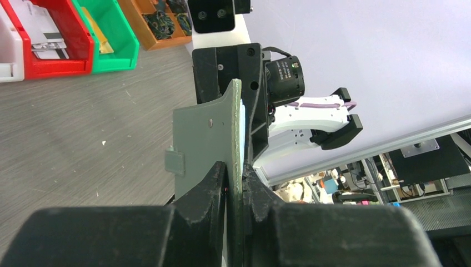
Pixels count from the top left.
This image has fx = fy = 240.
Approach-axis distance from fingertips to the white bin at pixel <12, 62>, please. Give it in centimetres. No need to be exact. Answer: 24
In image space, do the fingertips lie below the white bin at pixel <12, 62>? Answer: yes
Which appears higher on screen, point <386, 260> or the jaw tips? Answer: the jaw tips
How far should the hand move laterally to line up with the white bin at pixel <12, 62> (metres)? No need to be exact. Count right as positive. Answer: -0.34
